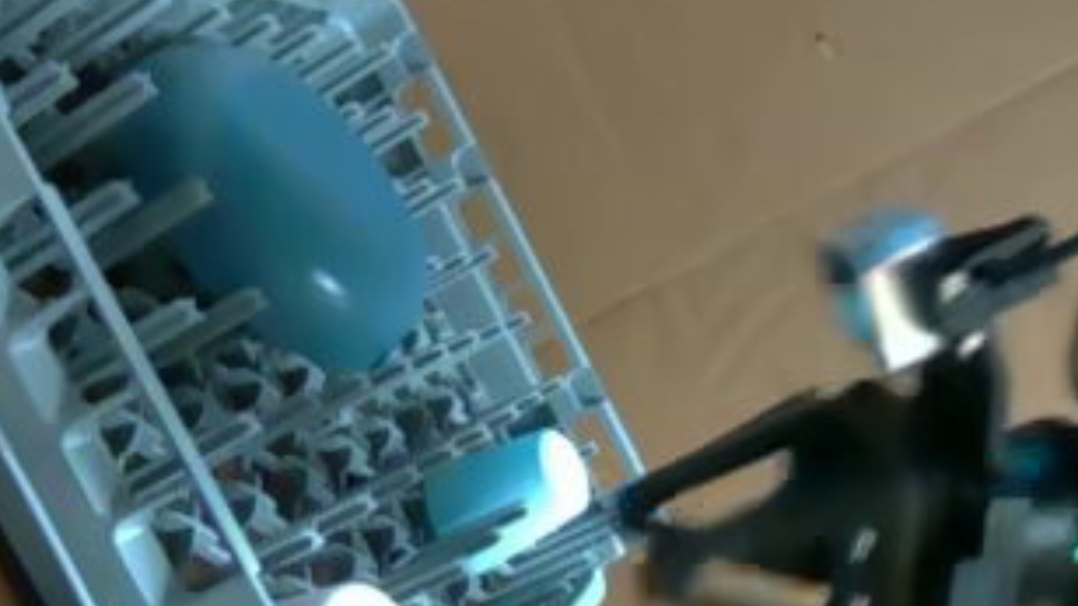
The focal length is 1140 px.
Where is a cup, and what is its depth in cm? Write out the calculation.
Location: (526, 478)
Opposite edges: (431, 529), (587, 474)
Apparent span = √((587 − 431)² + (529 − 474)²) = 165 px
Real span ≈ 10.0 cm
Depth = focal length × real span / apparent span = 1140 × 10.0 / 165 = 69.1 cm
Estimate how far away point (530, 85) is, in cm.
100.9
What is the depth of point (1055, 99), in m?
0.928
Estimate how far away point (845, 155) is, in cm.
97.1
